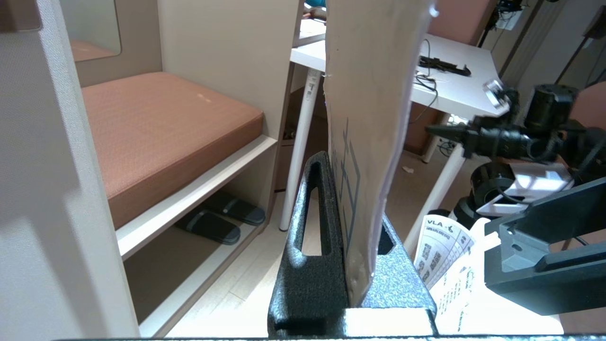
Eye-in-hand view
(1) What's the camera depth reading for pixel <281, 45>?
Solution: 0.867 m.
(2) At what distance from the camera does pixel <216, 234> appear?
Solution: 1.081 m.
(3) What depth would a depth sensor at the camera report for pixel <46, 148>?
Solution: 0.282 m.
